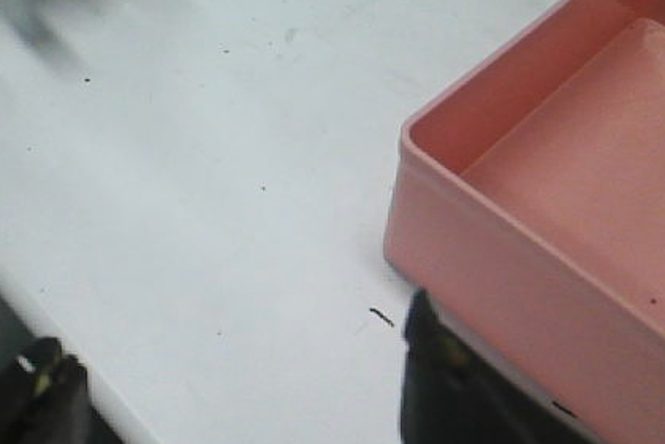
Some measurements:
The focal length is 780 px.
the pink rectangular plastic tray at (566, 202) offset from the fingertips along pointing direction (mm) = 327
fingertip-to-pink rectangular plastic tray at (566, 202) lateral offset (mm; positive means right) = 194
